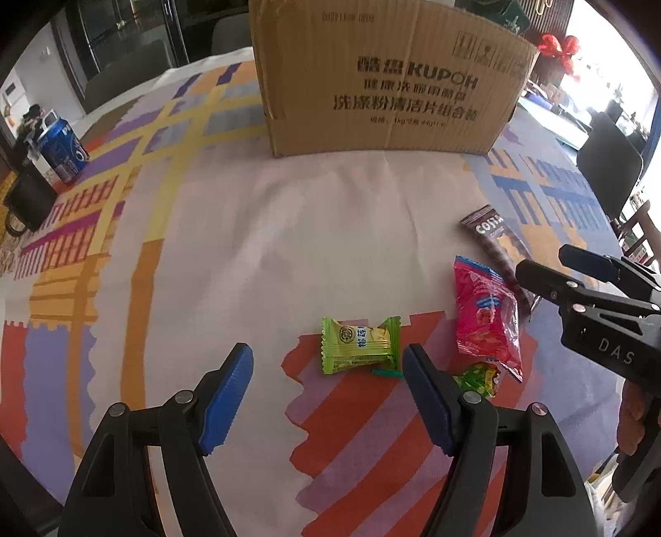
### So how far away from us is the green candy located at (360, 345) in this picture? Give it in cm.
12.6 cm

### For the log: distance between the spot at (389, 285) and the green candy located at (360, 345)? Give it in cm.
4.7 cm

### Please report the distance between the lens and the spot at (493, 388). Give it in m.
0.107 m

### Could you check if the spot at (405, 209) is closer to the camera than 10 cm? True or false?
false

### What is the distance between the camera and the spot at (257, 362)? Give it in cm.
13.5 cm

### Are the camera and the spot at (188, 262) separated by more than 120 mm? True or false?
true

